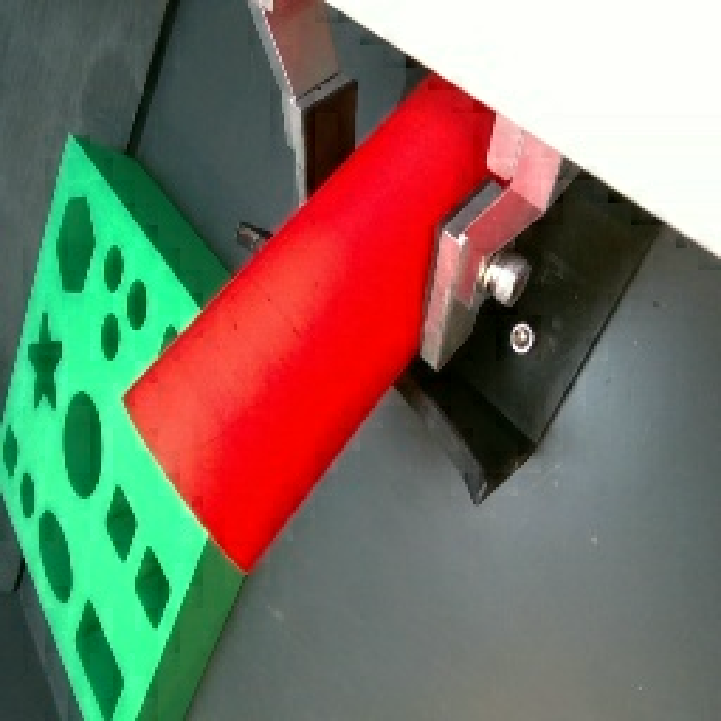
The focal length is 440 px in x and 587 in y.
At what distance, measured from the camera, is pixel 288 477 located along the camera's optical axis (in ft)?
0.37

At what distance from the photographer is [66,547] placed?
1.109ft

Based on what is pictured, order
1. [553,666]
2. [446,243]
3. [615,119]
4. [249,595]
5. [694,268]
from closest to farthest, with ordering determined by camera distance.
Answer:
[615,119]
[446,243]
[694,268]
[553,666]
[249,595]

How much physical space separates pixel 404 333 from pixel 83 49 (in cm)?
32.1

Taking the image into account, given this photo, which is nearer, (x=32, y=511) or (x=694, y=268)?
(x=694, y=268)

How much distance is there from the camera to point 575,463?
177mm

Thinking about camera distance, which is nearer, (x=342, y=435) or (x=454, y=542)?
(x=342, y=435)

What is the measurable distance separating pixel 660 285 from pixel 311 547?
0.19m

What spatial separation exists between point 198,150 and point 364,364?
244mm

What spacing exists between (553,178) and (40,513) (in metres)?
0.38

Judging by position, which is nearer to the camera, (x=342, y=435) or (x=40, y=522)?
(x=342, y=435)

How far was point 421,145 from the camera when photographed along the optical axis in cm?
13.3

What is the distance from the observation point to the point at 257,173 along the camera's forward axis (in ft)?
0.90

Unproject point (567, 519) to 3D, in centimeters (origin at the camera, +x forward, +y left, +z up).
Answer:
(17.9, -8.8, -4.8)

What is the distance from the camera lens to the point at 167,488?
0.790ft

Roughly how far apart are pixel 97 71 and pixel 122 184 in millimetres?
83

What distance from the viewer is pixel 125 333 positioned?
264mm

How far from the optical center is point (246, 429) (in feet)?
0.34

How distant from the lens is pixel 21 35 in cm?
30.4

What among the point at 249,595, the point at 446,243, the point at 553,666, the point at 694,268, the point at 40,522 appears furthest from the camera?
the point at 40,522

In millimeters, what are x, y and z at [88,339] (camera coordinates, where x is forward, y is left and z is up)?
(287, 173, 12)

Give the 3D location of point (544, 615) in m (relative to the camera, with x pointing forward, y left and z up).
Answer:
(0.184, -0.081, -0.079)

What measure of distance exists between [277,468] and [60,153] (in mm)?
332
